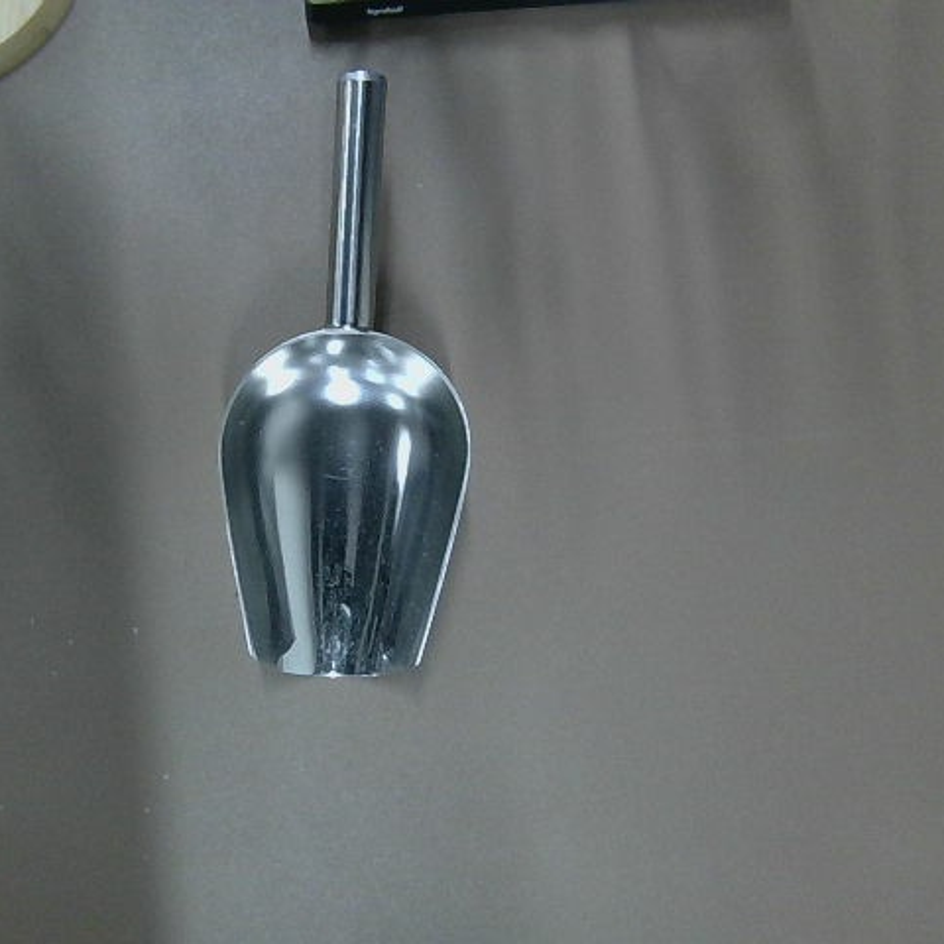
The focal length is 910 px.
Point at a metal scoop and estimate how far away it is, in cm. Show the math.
Pixel: (345, 441)
Opposite edges: (345, 75), (345, 673)
Size in the image = 673 - 75 = 598 px
Physical size ≈ 23.4 cm
Distance = focal length × physical size / size in the image = 910 × 23.4 / 598 = 35.6 cm
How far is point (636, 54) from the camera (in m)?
0.395
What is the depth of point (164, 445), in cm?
38.6
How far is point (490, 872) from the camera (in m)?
0.395
